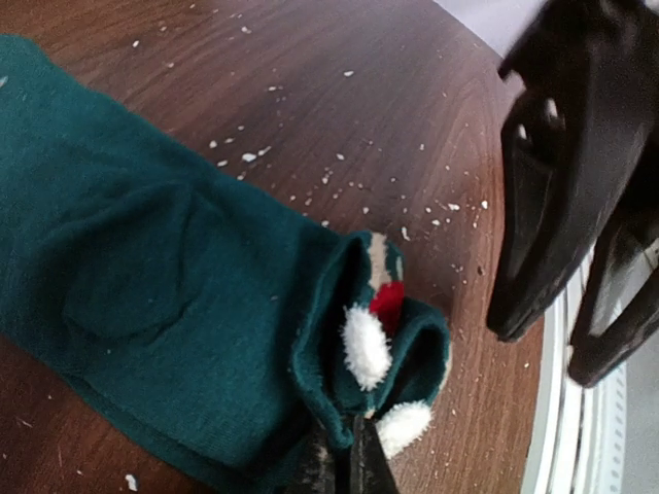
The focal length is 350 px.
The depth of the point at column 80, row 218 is 8.0 cm.
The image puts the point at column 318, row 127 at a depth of 15.8 cm.
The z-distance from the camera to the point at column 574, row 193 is 6.4 cm.
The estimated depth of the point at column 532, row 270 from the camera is 7.5 cm.
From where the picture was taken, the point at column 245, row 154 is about 13.1 cm away.
